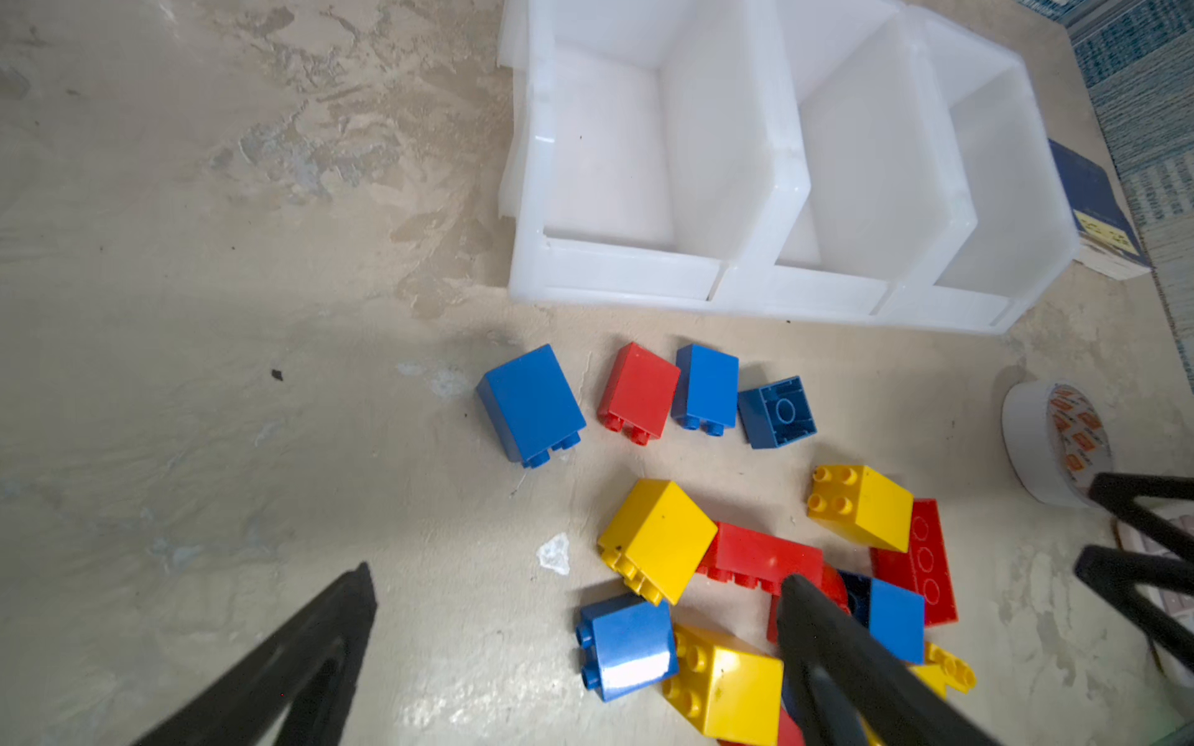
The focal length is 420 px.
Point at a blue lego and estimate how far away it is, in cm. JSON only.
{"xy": [528, 400], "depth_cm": 17.9}
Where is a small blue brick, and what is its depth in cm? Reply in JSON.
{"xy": [773, 408], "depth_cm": 23.6}
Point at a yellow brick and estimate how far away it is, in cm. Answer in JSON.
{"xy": [657, 539], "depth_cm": 18.4}
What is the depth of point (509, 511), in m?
0.197
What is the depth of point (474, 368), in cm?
20.6
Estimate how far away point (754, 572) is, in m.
0.197
